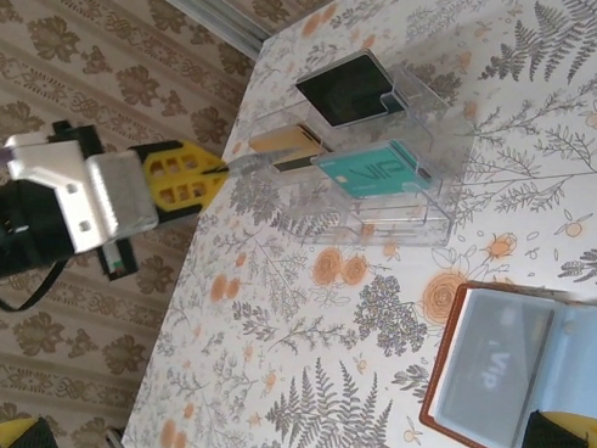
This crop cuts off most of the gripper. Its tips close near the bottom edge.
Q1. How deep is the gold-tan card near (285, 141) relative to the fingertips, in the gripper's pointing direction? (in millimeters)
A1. 381 millimeters.

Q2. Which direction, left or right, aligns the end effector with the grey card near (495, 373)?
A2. Right.

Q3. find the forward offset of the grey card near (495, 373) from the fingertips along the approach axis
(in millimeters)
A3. 166 millimeters.

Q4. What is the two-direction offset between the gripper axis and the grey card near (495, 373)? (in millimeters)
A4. Right 131 millimeters, down 119 millimeters.

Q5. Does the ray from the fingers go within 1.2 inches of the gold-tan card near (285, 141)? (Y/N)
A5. Y.

